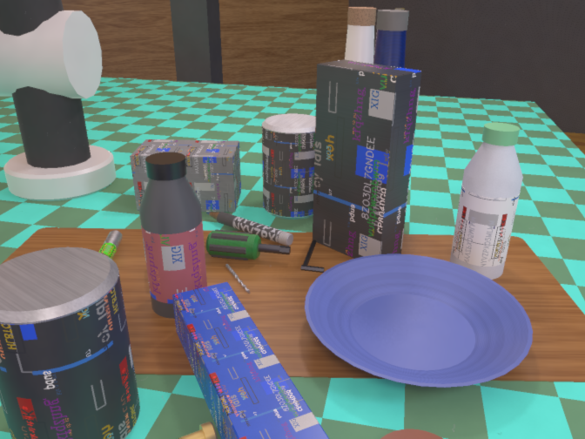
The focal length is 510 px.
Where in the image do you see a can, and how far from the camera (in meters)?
(58, 345), 0.264 meters

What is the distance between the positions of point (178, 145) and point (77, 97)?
13.8 centimetres

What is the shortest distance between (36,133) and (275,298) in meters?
0.390

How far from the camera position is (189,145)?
0.632 m

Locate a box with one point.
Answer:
[363,155]

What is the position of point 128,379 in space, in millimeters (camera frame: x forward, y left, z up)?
(311, 98, -96)

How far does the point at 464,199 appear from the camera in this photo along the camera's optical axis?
473mm

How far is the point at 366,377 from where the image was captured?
1.209ft

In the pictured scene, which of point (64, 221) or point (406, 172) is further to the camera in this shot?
point (64, 221)

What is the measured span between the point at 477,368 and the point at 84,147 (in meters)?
0.551

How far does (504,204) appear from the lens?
45.4 cm

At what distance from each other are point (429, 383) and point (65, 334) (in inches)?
8.62

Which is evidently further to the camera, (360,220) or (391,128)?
(360,220)

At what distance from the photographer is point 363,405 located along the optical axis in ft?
1.134

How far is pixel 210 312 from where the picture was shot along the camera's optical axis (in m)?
0.379

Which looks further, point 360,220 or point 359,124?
point 360,220

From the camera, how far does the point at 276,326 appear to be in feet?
1.386

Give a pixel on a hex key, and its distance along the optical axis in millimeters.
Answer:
(307, 259), 513 millimeters

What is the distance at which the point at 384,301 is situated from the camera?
1.469 ft

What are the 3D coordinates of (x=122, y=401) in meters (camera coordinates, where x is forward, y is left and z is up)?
(0.307, 0.100, -0.107)

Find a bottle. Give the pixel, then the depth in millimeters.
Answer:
[488, 202], 455 millimeters
